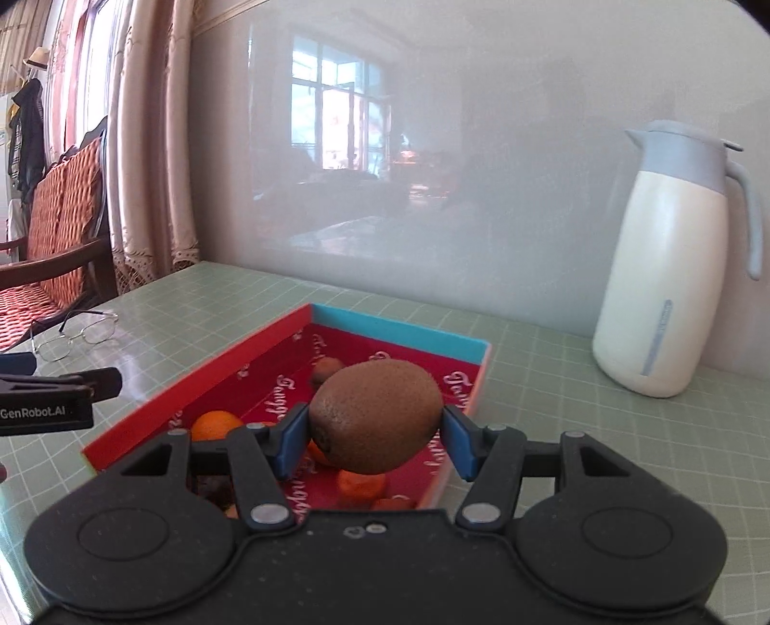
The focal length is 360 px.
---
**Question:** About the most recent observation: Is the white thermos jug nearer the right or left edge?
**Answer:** right

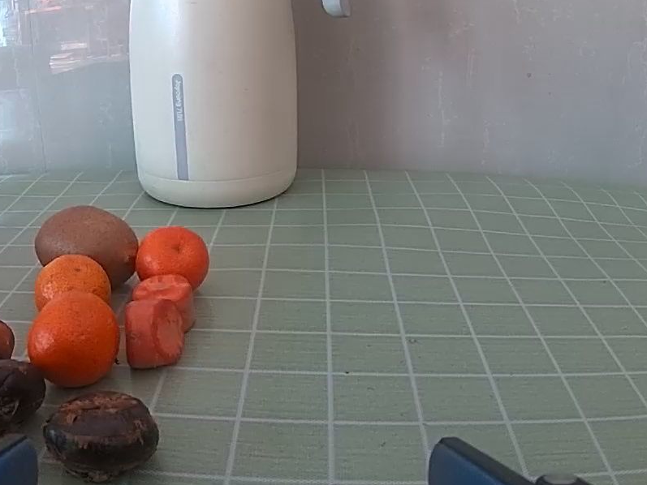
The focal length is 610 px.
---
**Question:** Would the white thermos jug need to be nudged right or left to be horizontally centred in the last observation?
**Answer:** right

